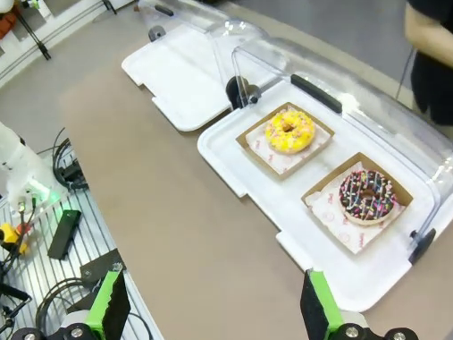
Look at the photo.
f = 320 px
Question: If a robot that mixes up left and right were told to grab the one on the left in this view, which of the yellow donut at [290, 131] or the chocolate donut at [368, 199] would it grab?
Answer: The chocolate donut

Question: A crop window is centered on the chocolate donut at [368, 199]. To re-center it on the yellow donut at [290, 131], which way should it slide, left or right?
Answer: Left

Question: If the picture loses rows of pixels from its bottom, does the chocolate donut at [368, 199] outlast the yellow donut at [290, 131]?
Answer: No

